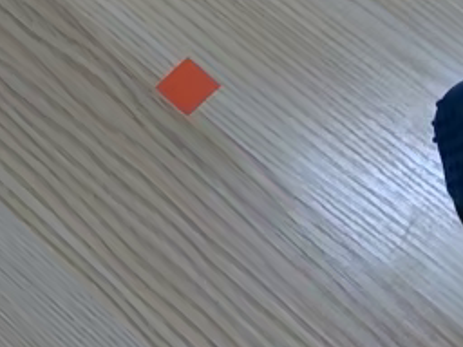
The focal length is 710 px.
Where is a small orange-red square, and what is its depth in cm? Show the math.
Location: (188, 84)
Edges: (171, 103), (203, 71)
Apparent span = sqrt((203 - 171)^2 + (103 - 71)^2) = 45 px
Actual span: about 2.0 cm
Depth = focal length * actual span / apparent span = 710 * 2.0 / 45 = 31.6 cm
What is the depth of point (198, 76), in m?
0.31
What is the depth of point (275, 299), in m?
0.28
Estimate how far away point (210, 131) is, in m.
0.30
